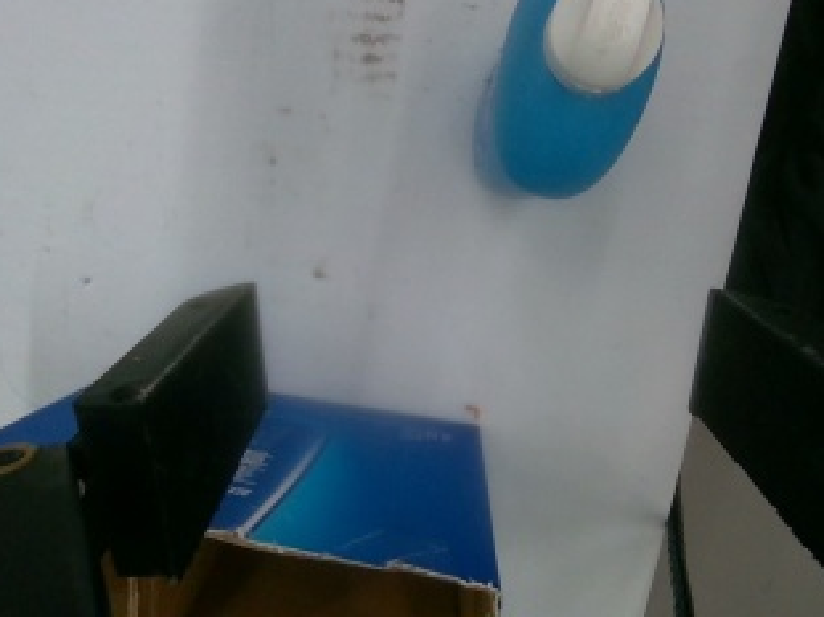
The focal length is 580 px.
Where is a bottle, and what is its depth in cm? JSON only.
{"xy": [570, 83], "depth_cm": 17.2}
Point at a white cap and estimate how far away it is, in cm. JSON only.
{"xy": [605, 17], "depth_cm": 15.5}
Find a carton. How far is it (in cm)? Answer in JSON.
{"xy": [348, 533], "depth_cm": 24.5}
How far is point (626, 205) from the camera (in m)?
0.357
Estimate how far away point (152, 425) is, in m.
0.069
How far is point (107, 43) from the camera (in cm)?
34.9
